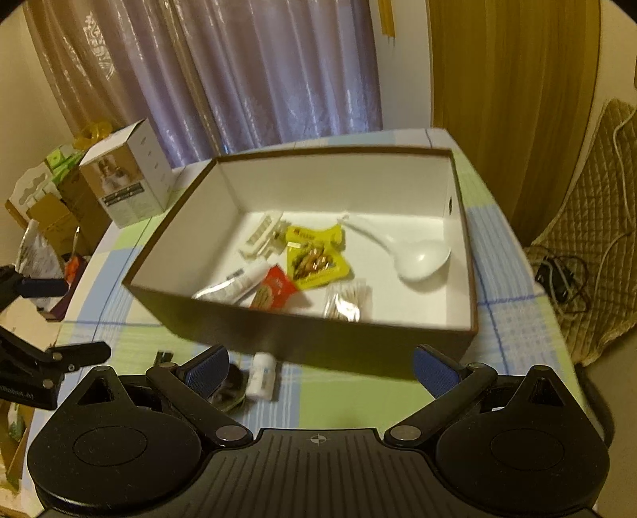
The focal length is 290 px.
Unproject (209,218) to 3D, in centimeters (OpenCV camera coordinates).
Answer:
(-16.2, -8.6, 42.1)

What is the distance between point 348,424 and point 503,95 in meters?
0.728

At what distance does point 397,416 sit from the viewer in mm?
260

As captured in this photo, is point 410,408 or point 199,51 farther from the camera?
point 199,51

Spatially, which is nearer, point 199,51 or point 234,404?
point 234,404

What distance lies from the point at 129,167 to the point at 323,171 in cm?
37.8

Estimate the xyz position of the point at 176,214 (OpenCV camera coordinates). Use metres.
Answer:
(-0.184, -0.081, 0.353)

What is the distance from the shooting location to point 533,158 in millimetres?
613

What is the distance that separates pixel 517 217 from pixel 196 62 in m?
1.501

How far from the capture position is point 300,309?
0.357 meters

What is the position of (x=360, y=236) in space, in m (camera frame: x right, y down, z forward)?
(0.059, -0.055, 0.412)

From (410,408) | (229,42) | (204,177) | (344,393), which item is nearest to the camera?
(410,408)

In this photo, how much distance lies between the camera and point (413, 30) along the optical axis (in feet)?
1.636

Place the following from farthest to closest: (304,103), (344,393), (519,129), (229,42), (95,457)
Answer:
(304,103) > (229,42) > (519,129) > (344,393) > (95,457)

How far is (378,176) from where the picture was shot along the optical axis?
0.377 metres

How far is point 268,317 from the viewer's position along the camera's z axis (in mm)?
227

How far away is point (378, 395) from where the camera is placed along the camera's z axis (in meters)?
0.277

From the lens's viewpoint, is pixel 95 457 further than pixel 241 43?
No

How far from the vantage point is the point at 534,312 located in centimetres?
29.1

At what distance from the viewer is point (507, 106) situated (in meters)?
0.514

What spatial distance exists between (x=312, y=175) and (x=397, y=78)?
70.4 cm

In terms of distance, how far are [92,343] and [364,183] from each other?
36.3cm

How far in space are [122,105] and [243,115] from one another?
0.726 meters
